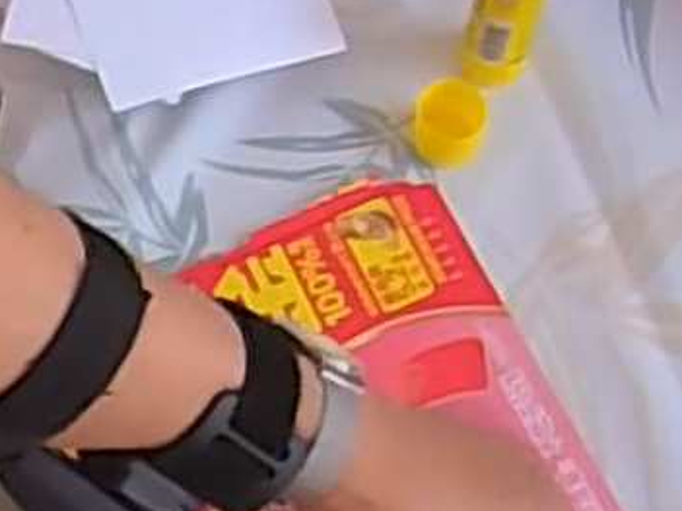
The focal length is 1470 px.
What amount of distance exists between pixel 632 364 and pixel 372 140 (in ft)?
0.478

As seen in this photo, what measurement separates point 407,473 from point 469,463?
1.39 inches

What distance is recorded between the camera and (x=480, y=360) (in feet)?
1.978

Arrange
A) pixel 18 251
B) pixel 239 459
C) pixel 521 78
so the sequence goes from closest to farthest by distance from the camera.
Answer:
pixel 18 251, pixel 239 459, pixel 521 78

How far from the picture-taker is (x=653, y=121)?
0.652 m

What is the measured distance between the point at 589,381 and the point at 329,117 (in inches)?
6.26

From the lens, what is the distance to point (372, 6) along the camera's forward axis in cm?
66.2

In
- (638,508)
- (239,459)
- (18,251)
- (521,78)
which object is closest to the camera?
(18,251)

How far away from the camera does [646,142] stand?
2.127 ft

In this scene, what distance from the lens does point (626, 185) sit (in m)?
0.641

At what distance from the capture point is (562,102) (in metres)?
0.653

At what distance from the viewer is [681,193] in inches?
25.22

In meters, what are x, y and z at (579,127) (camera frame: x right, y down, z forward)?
(0.105, -0.056, 0.650)

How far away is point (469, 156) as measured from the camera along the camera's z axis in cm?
64.3

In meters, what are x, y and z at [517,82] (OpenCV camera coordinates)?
(0.078, -0.077, 0.655)

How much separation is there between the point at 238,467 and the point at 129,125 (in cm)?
25.3

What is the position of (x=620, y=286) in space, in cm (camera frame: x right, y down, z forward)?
(11.8, 1.3, 62.6)

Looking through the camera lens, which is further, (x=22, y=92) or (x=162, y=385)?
(x=22, y=92)

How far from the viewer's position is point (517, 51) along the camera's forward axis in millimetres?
627

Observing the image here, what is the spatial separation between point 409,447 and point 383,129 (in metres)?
0.229

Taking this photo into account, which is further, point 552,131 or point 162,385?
point 552,131

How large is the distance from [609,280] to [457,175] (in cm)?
7.8
